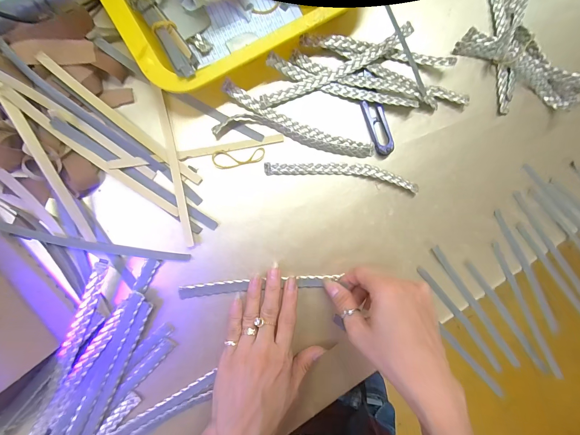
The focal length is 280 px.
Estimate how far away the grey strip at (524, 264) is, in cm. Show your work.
Endpoints: (497, 210), (557, 331)
Physical size: about 16.2 cm
Size in pixels = sqrt((557 - 497)^2 + (331 - 210)^2) = 135 px
Depth = focal length * physical size / size in pixels = 280 * 16.2 / 135 = 33.6 cm
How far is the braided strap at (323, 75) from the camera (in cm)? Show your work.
Endpoints: (259, 96), (421, 96)
Physical size: about 16.9 cm
Size in pixels = 421 - 259 = 162 px
Depth = focal length * physical size / size in pixels = 280 * 16.9 / 162 = 29.2 cm
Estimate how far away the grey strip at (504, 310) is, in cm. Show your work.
Endpoints: (467, 261), (545, 372)
Physical size: about 16.0 cm
Size in pixels = sqrt((545 - 467)^2 + (372 - 261)^2) = 136 px
Depth = focal length * physical size / size in pixels = 280 * 16.0 / 136 = 32.9 cm
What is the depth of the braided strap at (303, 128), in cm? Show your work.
Endpoints: (222, 84), (372, 149)
Physical size: about 17.1 cm
Size in pixels = sqrt((372 - 222)^2 + (149 - 84)^2) = 163 px
Depth = focal length * physical size / size in pixels = 280 * 17.1 / 163 = 29.4 cm
